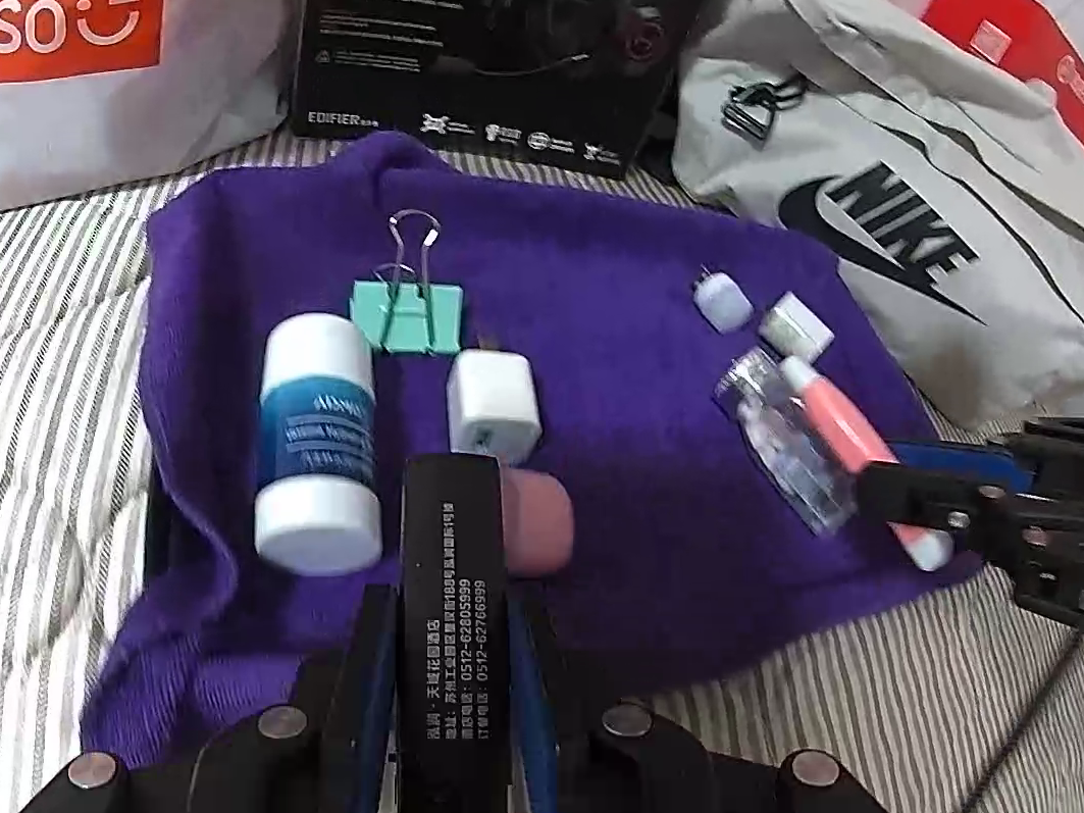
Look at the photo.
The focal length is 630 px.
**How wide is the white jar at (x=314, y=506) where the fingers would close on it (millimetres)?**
32 millimetres.

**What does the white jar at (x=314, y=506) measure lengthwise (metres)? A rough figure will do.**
0.08 metres.

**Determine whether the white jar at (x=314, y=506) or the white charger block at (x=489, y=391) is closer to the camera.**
The white jar.

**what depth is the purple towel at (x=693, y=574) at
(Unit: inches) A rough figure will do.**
8 inches.

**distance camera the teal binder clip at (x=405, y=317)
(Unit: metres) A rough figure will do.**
0.23 metres.

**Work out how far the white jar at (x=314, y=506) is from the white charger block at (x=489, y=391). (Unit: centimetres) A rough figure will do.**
7 centimetres.

